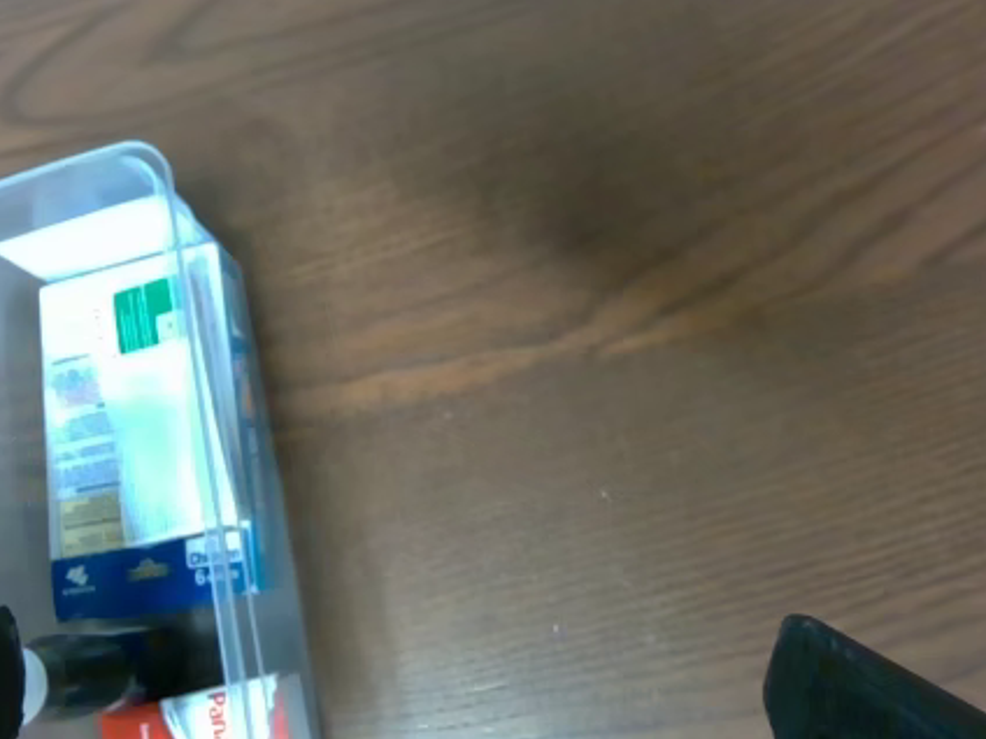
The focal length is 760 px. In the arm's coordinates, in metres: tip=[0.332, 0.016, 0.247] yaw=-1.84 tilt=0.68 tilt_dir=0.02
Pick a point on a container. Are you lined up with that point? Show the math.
Container: at (98, 198)
Where the gripper would land if lowered straight down: (522, 595)
Offset right in the image ≈ -0.177 m
Offset up in the image ≈ 0.172 m
Image right, in the arm's axes = (cos(yaw), sin(yaw)) = (cos(-1.84), sin(-1.84)) = (-0.266, -0.964)
Image up, in the arm's axes = (-sin(yaw), cos(yaw)) = (0.964, -0.266)
Move = offset right * image right + offset up * image up = -0.177 * (-0.266, -0.964) + 0.172 * (0.964, -0.266) = (0.213, 0.125) m
New position = tip + move = (0.332, 0.016) + (0.213, 0.125) = (0.545, 0.141) m
Distance to move = sqrt(0.213^2 + 0.125^2) = 0.247 m
Lined up (within 0.02 m)? 0.247 >= 0.02, so no
